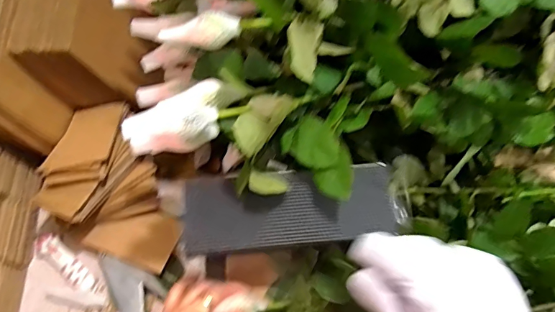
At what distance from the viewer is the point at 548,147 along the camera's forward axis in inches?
26.15

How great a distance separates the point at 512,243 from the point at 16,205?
0.650 meters

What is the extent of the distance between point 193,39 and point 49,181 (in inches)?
11.98

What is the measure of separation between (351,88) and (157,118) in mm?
196

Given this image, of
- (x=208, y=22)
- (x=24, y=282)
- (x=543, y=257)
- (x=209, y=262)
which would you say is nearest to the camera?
(x=208, y=22)

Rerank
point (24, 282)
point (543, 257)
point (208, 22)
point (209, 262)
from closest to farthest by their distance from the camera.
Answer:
point (208, 22), point (543, 257), point (209, 262), point (24, 282)

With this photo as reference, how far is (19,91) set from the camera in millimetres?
542

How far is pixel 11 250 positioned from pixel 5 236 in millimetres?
25

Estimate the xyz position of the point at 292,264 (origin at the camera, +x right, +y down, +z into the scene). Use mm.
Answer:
(17, 129, 486)

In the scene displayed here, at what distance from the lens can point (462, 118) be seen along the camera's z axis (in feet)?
1.489

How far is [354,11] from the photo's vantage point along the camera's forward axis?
0.395 meters

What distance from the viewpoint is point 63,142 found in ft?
2.001

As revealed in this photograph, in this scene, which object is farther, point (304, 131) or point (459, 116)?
point (459, 116)

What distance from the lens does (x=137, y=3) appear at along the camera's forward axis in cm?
49.5

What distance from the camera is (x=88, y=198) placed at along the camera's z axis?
0.548 m

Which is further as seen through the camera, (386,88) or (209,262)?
(209,262)

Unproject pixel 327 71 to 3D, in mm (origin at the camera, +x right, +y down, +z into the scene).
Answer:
(50, -85, 413)

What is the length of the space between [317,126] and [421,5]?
166 mm

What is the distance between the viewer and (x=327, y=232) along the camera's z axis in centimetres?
41.2

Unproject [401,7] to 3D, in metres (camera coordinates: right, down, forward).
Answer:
(0.123, -0.148, 0.409)

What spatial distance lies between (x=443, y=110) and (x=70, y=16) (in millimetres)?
491

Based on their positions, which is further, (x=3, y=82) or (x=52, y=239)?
(x=52, y=239)

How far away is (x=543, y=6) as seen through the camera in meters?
0.424
